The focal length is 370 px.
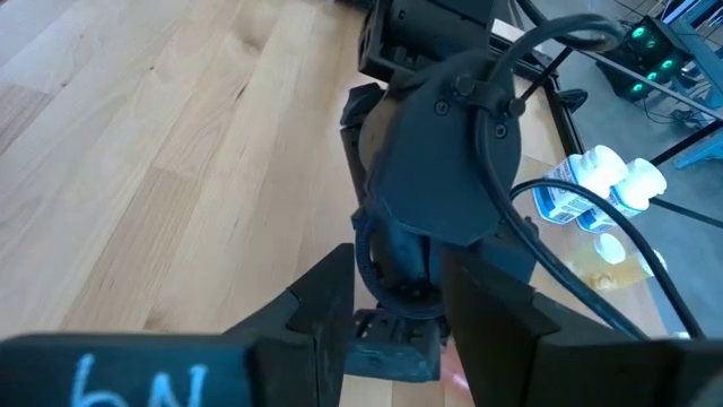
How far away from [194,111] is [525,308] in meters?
0.361

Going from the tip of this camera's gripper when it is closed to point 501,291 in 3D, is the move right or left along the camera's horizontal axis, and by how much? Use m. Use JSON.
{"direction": "right", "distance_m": 0.018}

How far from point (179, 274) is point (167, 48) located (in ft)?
0.860

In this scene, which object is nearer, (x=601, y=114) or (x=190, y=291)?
(x=190, y=291)

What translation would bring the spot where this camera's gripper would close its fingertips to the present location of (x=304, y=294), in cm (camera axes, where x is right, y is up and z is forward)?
(-2.2, 0.0, -3.7)

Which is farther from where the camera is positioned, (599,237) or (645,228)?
(645,228)

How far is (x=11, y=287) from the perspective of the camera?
0.732 ft

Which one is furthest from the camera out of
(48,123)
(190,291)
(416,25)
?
(48,123)

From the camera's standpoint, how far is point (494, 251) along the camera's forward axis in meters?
0.153

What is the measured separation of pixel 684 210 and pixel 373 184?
3.082m

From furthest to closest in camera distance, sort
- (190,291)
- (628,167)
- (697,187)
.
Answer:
(697,187) > (628,167) > (190,291)

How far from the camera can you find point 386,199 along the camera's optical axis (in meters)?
0.140

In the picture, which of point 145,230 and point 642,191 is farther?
point 642,191

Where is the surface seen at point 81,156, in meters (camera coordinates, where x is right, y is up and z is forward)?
(-0.222, 0.035, 0.286)

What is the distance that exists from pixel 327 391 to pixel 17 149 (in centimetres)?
33.0

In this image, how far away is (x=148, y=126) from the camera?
0.325 meters

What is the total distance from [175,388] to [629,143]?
11.063 ft

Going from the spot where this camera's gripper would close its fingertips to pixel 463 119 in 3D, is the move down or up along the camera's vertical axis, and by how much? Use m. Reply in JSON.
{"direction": "up", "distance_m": 0.050}

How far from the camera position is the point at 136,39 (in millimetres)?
379

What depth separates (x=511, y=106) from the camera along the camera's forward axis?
0.449 feet

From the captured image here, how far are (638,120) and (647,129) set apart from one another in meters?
0.104

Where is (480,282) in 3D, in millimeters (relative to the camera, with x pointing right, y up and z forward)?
(26, -18, 79)

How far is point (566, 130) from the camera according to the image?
584 mm

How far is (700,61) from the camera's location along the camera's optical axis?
9.416 feet

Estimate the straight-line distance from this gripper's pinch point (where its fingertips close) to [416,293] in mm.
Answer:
57

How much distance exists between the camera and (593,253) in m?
0.344

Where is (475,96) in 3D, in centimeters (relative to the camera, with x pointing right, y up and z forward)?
(4.4, 4.0, 13.8)
